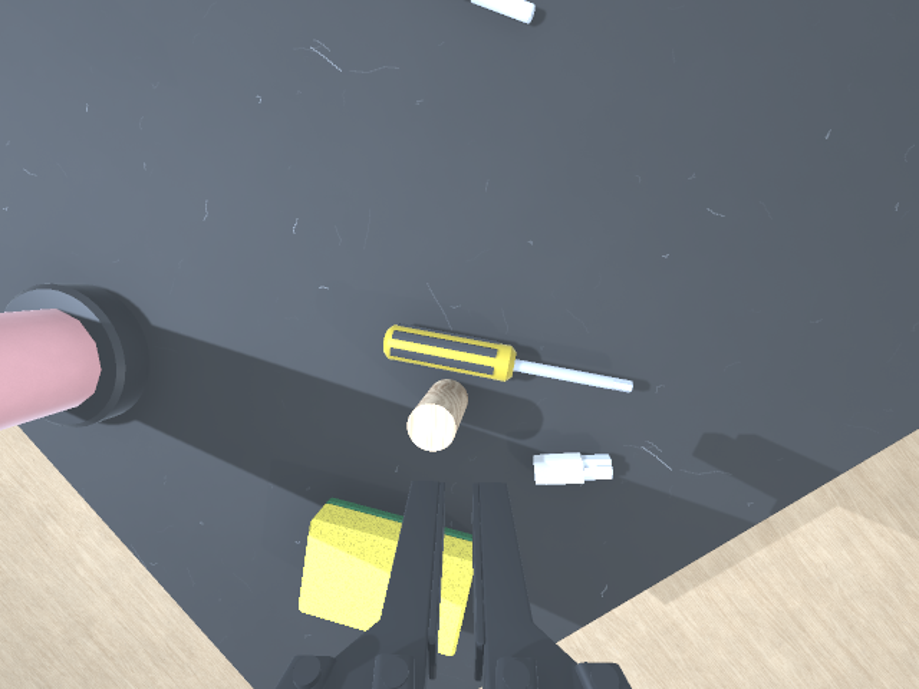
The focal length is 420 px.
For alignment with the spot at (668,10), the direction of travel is right.
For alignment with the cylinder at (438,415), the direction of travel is left.
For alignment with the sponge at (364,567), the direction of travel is left.
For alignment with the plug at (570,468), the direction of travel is right.
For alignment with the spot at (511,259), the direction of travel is right.
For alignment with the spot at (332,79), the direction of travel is left.
